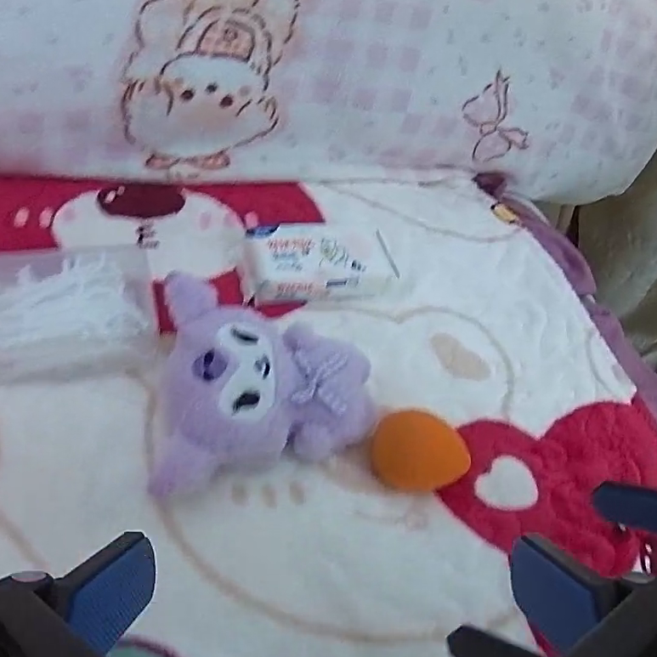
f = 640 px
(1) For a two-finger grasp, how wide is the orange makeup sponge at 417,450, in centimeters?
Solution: Around 5.0 centimeters, I'd say.
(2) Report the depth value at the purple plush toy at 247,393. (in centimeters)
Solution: Its depth is about 27.6 centimeters.
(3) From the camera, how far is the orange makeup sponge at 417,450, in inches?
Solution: Approximately 11.9 inches.
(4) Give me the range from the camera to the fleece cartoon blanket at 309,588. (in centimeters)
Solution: Approximately 27.2 centimeters.
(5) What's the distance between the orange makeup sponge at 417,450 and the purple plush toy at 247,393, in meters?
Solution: Somewhere around 0.086 meters.
